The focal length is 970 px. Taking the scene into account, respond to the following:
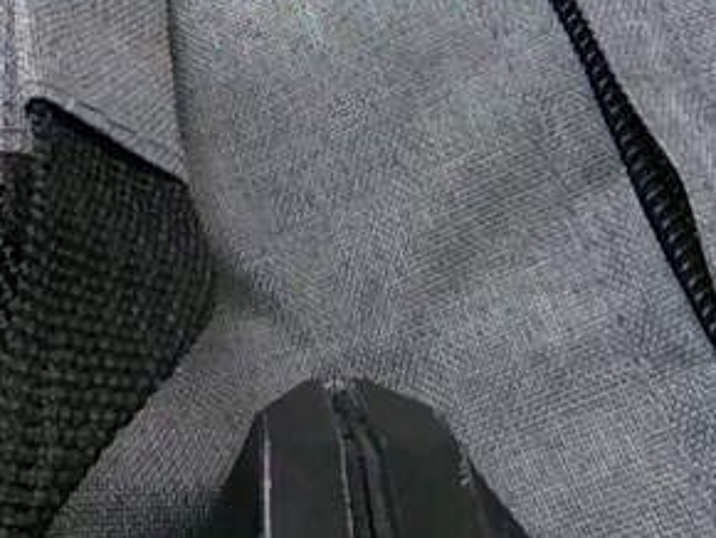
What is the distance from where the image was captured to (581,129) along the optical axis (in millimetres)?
107

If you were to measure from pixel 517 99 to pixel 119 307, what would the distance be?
50 mm

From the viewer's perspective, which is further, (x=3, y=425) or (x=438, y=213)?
(x=438, y=213)

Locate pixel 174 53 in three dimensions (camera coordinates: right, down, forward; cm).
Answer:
(-2.1, -2.5, 11.2)

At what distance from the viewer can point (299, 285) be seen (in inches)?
3.99

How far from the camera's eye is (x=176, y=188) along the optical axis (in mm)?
96

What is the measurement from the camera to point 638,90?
0.351 ft

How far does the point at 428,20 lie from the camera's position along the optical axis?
0.108m

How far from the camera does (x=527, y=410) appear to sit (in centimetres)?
9.6

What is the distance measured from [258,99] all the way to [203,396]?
0.034m

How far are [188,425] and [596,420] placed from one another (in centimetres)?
3.9

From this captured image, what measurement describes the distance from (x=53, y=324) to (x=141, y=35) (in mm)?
41

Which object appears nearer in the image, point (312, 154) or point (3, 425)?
point (3, 425)

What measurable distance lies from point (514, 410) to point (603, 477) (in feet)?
0.033

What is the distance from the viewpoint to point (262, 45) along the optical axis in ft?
0.363

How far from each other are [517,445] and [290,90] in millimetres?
45

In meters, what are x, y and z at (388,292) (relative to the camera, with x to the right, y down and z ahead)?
(0.003, 0.003, 0.100)

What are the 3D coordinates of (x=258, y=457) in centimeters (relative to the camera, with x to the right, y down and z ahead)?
(-0.8, 1.4, 7.2)

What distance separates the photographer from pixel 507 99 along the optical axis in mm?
107

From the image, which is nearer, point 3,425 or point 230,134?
point 3,425

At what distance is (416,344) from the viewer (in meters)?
0.098
